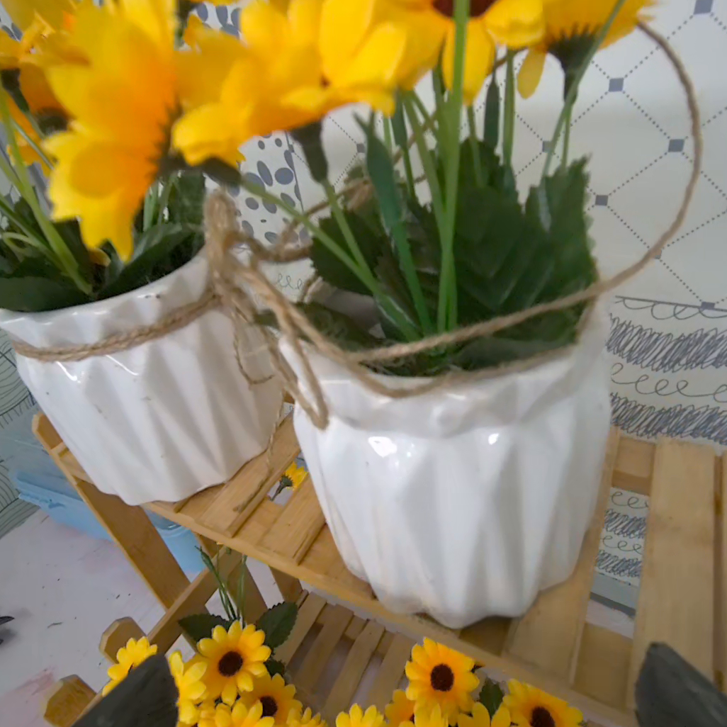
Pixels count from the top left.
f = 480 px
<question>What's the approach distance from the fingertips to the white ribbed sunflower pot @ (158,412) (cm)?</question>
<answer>8.9 cm</answer>
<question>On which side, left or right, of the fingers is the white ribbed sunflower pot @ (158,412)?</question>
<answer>Left</answer>
